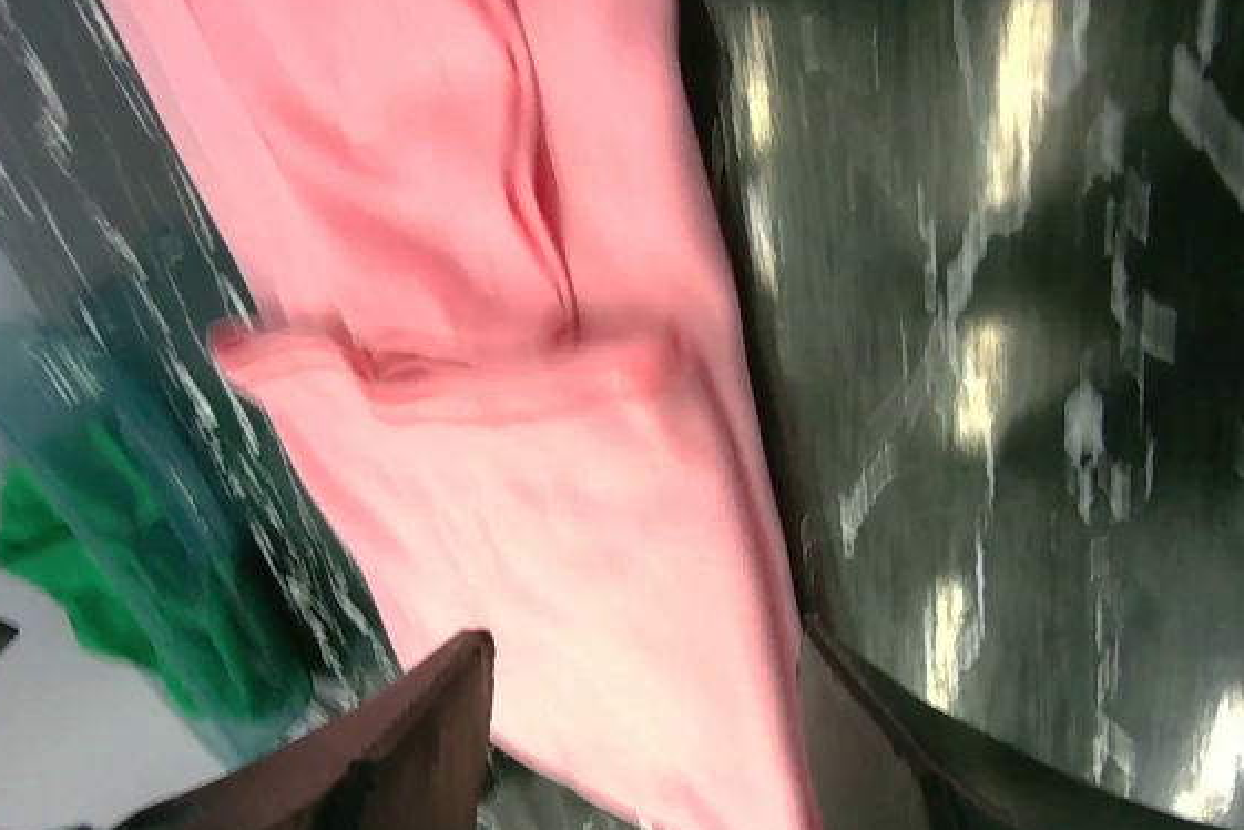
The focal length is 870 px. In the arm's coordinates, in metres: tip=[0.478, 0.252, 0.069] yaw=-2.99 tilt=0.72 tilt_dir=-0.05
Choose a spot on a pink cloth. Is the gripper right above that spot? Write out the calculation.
Pink cloth: pixel (451, 178)
Going straight down, the gripper lands at: (820, 486)
Gap right in the image ~ -0.095 m
Gap up in the image ~ 0.044 m
Image right, in the arm's axes = (cos(yaw), sin(yaw)) = (cos(-2.99), sin(-2.99)) = (-0.989, -0.151)
Image up, in the arm's axes = (-sin(yaw), cos(yaw)) = (0.151, -0.989)
Move = gap right * image right + gap up * image up = -0.095 * (-0.989, -0.151) + 0.044 * (0.151, -0.989) = (0.101, -0.029) m
Goal = tip + move = (0.478, 0.252) + (0.101, -0.029) = (0.579, 0.223) m
Distance to move = sqrt(0.101**2 + (-0.029)**2) = 0.105 m
Lined up (within 0.02 m)? 0.105 >= 0.02, so no
